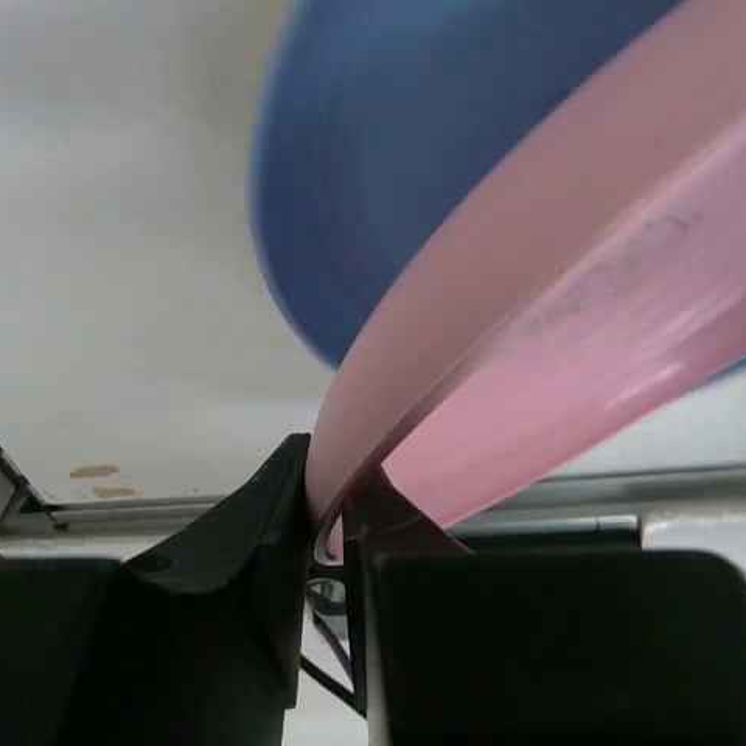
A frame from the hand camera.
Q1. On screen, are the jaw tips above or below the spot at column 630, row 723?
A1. above

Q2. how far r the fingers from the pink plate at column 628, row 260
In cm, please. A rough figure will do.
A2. 9

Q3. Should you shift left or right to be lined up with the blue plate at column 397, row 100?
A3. right

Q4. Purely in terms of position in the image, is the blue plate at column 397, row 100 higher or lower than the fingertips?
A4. higher

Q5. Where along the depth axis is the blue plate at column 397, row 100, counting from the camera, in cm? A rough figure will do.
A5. 18

